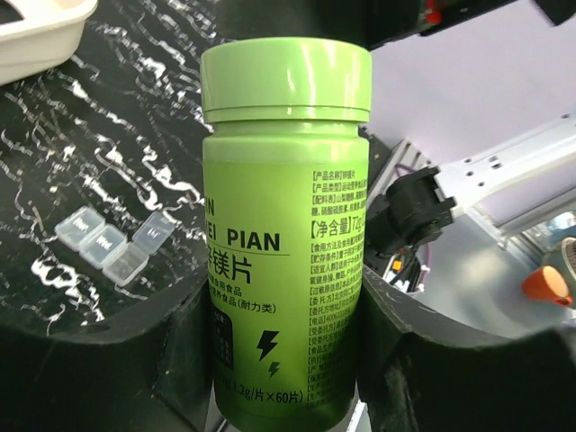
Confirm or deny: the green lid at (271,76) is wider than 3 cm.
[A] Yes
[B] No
B
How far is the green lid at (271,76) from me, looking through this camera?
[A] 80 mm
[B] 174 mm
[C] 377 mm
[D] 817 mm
A
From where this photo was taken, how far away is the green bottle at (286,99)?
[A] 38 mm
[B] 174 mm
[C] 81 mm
C
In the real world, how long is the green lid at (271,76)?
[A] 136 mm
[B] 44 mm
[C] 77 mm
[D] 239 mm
B
